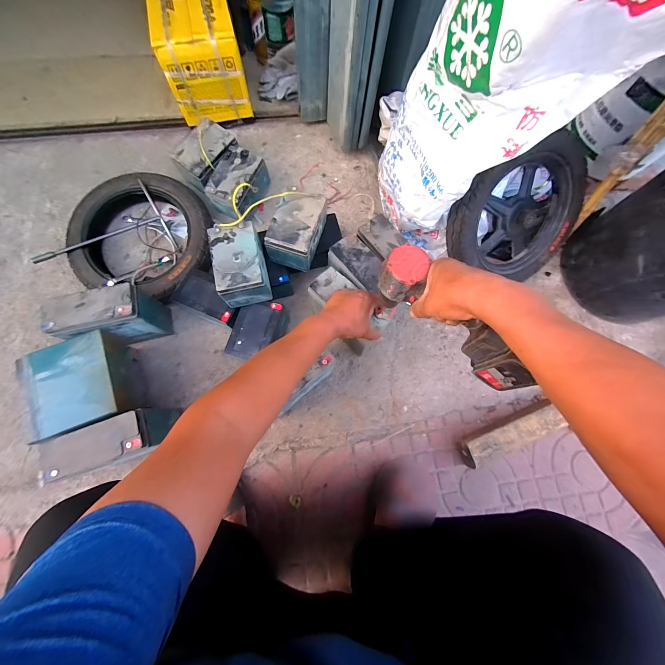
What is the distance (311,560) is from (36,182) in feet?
4.214

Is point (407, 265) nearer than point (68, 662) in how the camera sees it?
No

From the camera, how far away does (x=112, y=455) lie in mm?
496

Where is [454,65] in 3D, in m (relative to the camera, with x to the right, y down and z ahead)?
(0.159, -0.346, 0.363)

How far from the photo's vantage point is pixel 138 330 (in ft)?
2.103

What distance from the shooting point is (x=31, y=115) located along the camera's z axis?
34.68 inches

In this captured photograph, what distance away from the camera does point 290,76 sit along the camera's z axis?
2.793 ft

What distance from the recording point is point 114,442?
495 millimetres

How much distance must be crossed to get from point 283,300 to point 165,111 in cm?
72.0

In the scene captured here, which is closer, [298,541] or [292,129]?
[298,541]

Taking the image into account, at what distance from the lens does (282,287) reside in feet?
2.443

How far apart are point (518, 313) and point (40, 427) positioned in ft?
2.594

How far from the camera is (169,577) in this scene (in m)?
0.199

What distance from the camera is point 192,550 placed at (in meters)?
0.218

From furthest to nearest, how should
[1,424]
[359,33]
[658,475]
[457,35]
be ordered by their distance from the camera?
[1,424], [359,33], [457,35], [658,475]

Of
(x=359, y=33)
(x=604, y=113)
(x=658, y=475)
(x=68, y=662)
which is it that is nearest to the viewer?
(x=68, y=662)

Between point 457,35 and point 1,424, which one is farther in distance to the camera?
point 1,424

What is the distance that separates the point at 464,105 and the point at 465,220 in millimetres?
245

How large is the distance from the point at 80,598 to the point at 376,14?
92.1 centimetres

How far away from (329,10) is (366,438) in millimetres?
1012

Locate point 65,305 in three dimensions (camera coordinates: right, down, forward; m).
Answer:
(-0.529, -0.054, 0.554)

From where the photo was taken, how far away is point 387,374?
2.367 ft

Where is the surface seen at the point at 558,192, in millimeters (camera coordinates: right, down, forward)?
(552, -342, 684)
